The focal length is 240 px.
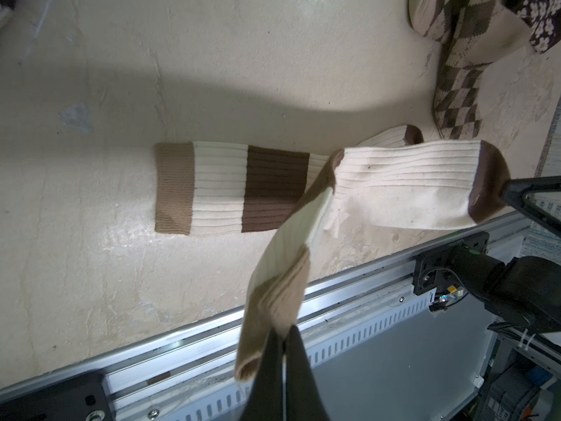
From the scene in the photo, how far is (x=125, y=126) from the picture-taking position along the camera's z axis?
0.538 feet

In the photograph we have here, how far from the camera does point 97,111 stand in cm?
15.6

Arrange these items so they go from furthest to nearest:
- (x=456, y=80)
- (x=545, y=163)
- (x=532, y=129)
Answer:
1. (x=545, y=163)
2. (x=532, y=129)
3. (x=456, y=80)

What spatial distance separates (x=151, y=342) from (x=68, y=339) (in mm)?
58

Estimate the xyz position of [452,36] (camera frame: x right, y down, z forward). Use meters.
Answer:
(0.191, -0.181, 0.247)

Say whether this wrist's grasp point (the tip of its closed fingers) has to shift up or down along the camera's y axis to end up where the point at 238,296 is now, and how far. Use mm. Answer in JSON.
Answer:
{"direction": "down", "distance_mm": 33}

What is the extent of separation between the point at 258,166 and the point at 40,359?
215mm

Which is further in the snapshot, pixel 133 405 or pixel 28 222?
pixel 133 405

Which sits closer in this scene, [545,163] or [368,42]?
[368,42]

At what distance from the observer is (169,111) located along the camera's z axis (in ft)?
0.561

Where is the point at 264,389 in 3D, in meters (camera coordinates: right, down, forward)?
(-0.004, 0.045, 0.065)

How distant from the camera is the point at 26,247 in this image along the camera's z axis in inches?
6.43

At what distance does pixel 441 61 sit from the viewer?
0.865ft

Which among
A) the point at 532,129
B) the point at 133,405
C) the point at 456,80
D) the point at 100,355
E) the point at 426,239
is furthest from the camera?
the point at 532,129

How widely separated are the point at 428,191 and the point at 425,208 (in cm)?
1.6

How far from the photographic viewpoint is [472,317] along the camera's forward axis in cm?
50.3

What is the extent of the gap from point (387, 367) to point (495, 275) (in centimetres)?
22.4

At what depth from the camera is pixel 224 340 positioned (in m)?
0.252

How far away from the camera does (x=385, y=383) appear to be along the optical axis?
0.420 m

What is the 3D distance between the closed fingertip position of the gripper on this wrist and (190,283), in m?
0.149

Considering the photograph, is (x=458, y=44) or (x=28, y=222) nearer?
(x=28, y=222)

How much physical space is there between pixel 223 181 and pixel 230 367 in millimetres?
191

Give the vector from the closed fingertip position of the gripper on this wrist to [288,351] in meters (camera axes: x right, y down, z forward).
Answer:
(-0.002, -0.005, -0.018)

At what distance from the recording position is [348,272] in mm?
300

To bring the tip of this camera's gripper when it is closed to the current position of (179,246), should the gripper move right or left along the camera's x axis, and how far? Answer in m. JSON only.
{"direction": "left", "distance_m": 0.089}

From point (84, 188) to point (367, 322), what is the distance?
36.0 centimetres

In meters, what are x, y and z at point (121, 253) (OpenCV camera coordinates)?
(-0.121, 0.031, 0.187)
